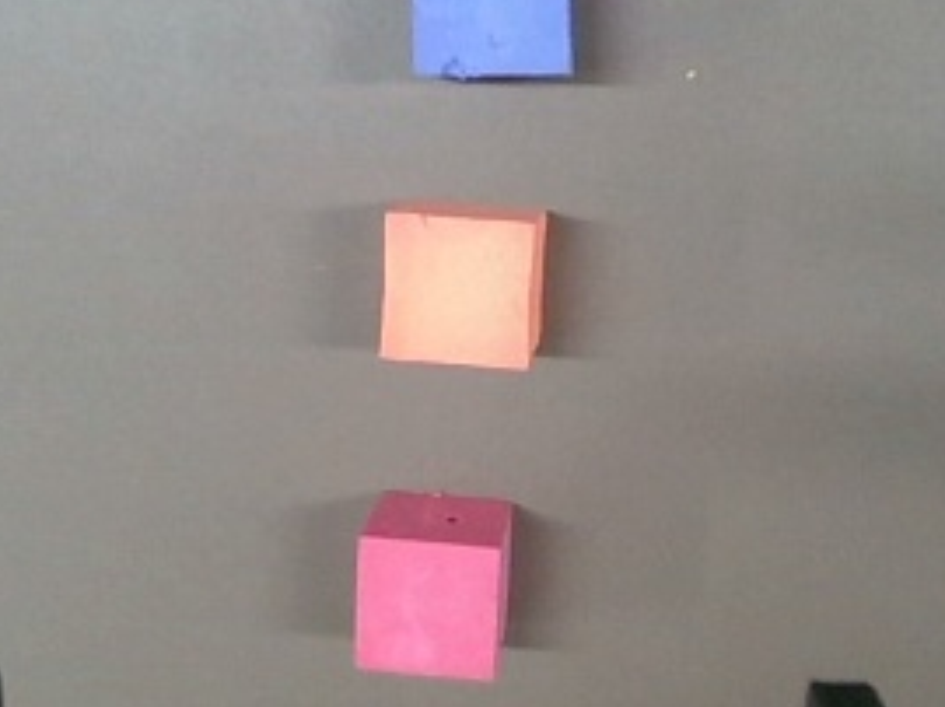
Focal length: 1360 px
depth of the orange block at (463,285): 552 millimeters
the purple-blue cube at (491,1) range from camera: 530 millimeters
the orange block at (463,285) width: 67 millimeters
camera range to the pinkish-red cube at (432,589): 565 millimeters
